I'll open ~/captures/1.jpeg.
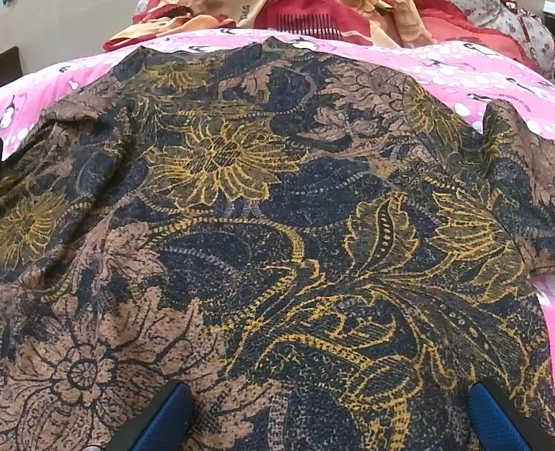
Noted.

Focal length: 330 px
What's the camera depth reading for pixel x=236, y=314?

About 12.1 centimetres

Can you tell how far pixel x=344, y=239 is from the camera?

About 14.7 centimetres

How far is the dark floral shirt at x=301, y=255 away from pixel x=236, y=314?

About 4.0 centimetres

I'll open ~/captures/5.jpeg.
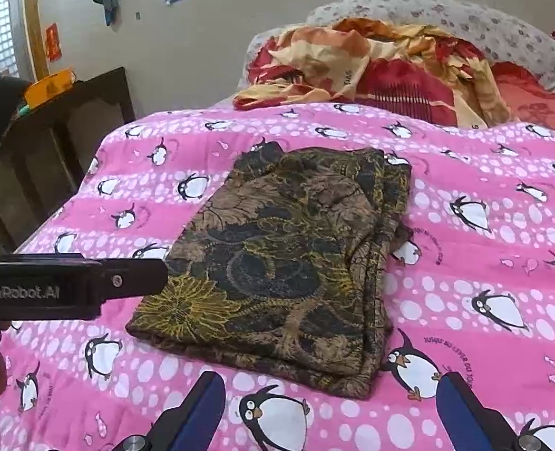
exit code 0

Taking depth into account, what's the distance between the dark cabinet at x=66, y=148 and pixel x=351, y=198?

About 196.2 centimetres

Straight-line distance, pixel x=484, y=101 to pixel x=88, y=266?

About 97.3 centimetres

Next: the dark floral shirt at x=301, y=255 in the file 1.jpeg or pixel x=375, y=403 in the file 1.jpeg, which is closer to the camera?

Pixel x=375, y=403 in the file 1.jpeg

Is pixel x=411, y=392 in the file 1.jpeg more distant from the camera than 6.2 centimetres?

Yes

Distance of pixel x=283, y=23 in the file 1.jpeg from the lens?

About 65.4 centimetres

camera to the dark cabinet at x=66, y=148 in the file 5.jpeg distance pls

About 165.3 centimetres

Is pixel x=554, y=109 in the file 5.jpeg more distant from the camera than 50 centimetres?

Yes

